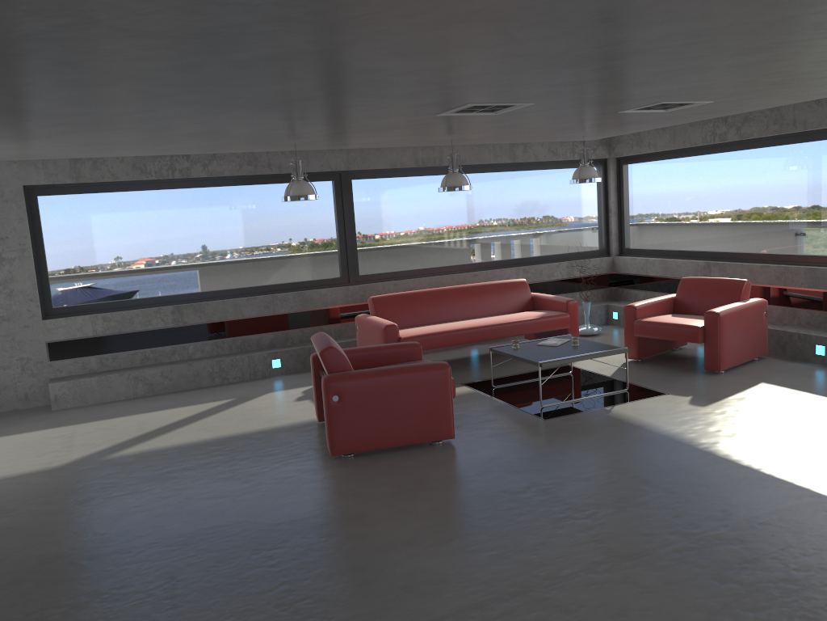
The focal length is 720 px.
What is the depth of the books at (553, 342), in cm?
752.6
